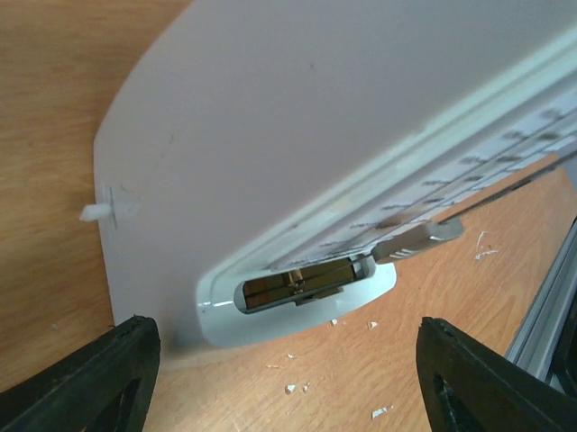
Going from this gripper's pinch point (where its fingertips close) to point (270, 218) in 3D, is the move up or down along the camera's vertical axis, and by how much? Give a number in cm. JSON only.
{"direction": "up", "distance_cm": 3.3}

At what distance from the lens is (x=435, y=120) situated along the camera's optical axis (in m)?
0.05

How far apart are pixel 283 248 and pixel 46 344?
0.10 m

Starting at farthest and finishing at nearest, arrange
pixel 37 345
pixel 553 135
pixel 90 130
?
pixel 90 130 > pixel 37 345 > pixel 553 135

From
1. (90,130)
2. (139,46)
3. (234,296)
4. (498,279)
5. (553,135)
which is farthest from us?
(498,279)

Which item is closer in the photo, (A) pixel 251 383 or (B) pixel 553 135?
(B) pixel 553 135

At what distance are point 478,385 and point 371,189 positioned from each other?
0.04 m

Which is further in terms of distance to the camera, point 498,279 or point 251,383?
point 498,279

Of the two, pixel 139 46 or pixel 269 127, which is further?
pixel 139 46

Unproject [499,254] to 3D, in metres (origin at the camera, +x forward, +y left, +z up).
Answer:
(0.334, -0.203, -0.039)

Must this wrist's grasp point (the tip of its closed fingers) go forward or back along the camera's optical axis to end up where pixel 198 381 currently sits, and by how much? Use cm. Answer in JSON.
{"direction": "forward", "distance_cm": 4.7}

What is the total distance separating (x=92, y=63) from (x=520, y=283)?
1.284 feet

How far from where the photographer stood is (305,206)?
6.3 cm

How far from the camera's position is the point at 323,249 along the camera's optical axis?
87mm

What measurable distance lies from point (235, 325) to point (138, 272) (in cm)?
4.0

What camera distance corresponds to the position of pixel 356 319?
0.20 meters

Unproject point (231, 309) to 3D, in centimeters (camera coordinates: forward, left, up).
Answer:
(9.0, 1.4, -2.5)

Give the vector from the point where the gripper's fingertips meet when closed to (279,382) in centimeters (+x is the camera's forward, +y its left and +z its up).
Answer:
(6.8, 0.3, -4.5)

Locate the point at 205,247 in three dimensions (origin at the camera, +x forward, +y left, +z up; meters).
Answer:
(0.083, 0.019, -0.008)

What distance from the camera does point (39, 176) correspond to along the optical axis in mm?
132

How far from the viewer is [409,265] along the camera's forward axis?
0.25 metres

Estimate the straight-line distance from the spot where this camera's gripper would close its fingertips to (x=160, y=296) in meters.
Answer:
0.04

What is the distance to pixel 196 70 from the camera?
0.08m

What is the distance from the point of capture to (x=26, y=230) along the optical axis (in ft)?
0.41

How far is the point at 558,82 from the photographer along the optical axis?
0.04 m

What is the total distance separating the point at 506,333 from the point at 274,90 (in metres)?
0.32

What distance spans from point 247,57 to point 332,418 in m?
0.17
